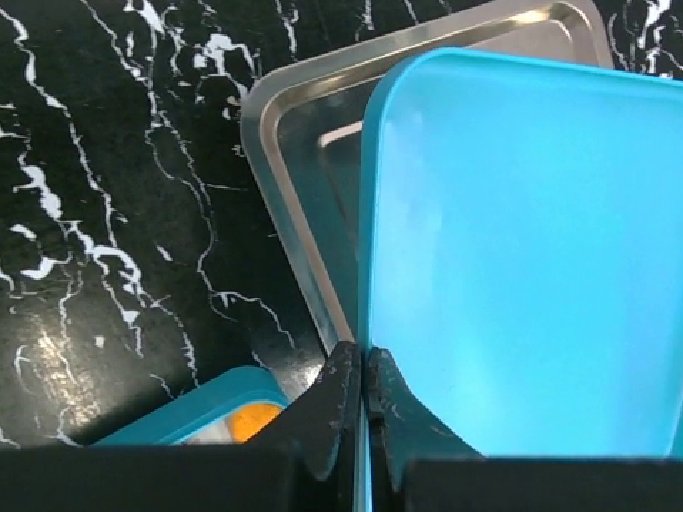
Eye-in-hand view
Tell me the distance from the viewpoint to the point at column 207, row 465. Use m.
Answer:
Approximately 0.040 meters.
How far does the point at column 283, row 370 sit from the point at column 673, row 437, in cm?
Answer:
Roughly 21.2 centimeters.
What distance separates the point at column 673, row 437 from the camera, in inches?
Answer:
Maybe 9.5 inches.
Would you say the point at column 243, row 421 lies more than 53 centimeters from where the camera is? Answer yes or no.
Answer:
No.
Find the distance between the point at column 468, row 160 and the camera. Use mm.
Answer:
Estimated at 158 millimeters.
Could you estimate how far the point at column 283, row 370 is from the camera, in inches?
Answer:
About 13.3 inches.
